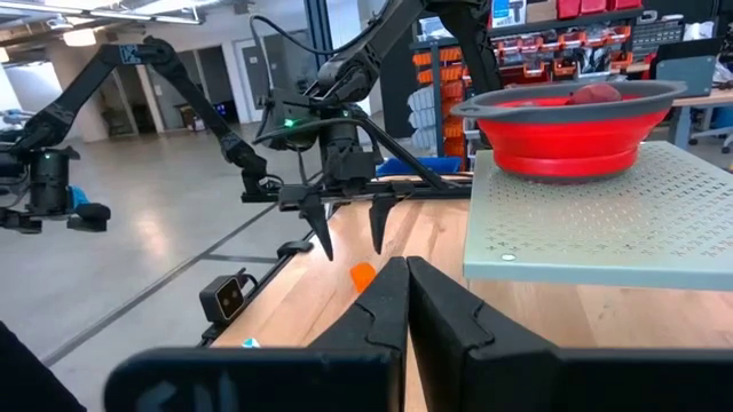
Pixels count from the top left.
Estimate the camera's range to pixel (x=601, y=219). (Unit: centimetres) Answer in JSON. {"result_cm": 28.6}
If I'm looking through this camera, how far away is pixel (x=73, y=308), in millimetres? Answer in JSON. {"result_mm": 2157}
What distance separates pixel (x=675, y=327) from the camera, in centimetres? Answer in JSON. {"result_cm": 37.3}
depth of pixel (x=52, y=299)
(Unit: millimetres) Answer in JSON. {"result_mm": 2287}
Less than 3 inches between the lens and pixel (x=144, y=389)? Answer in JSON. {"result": true}
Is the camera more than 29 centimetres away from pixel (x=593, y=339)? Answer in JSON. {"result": true}
